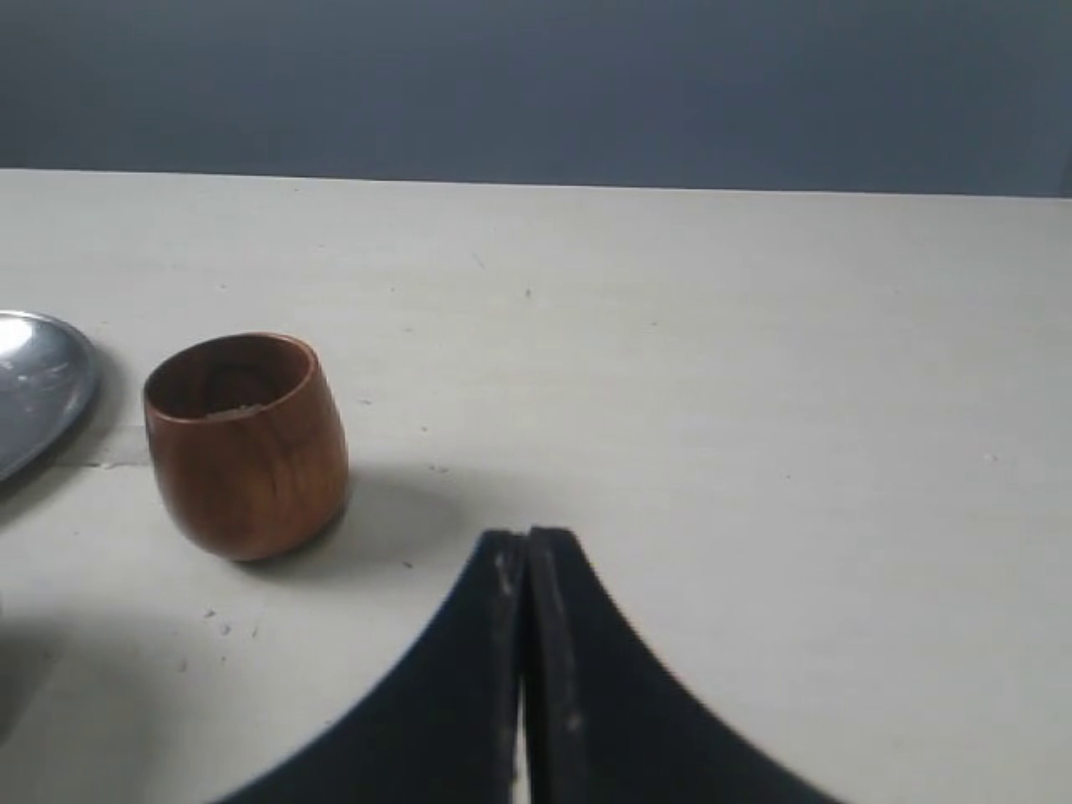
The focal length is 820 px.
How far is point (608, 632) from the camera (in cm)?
8.7
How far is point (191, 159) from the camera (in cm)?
93.5
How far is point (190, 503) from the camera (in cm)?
31.6
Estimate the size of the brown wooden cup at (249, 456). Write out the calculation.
True size ≈ 9.4 cm
Edges: (221, 339), (274, 554)
Size in the image = √((274 − 221)² + (554 − 339)²) = 221 px
